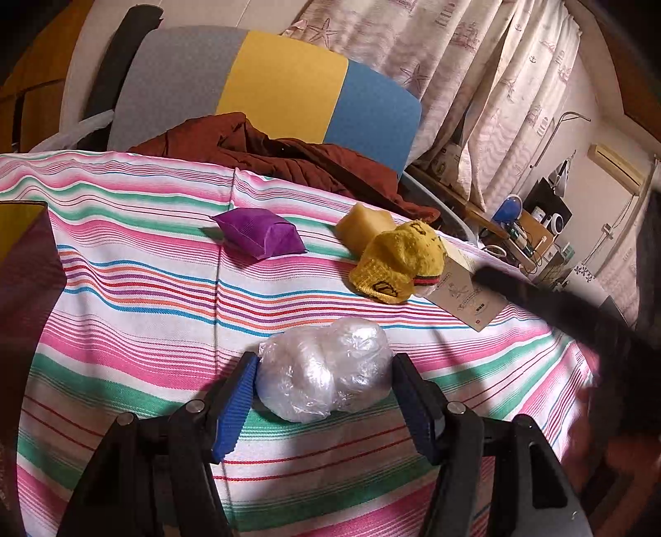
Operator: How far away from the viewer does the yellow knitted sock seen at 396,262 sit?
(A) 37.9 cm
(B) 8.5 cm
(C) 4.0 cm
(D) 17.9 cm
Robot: D
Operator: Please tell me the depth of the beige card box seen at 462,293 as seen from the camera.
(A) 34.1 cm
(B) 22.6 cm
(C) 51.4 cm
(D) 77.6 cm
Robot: B
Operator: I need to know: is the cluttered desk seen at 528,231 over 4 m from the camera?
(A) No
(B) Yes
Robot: A
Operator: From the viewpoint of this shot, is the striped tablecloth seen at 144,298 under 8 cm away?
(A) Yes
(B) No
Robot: B
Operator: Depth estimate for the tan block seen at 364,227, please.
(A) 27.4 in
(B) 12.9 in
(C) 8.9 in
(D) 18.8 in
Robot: C
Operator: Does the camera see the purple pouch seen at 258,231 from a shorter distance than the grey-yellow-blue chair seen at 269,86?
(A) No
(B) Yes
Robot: B
